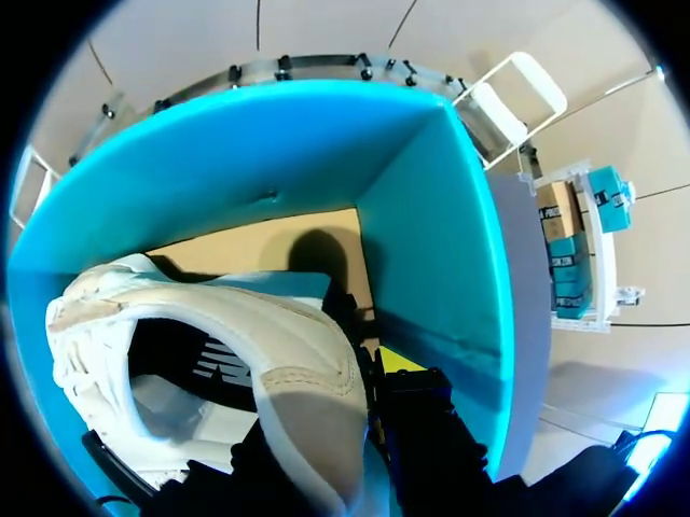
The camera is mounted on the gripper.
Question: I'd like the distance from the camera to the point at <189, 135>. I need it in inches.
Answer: Maybe 2.0 in.

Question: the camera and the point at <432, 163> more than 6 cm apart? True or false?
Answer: True

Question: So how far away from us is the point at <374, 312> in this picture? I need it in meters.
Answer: It's 0.194 m away.

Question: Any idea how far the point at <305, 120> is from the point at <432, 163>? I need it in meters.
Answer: Around 0.053 m.

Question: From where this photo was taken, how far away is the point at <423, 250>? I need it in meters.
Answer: Looks like 0.107 m.

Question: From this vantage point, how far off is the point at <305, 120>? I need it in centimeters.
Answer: Somewhere near 6.8 cm.

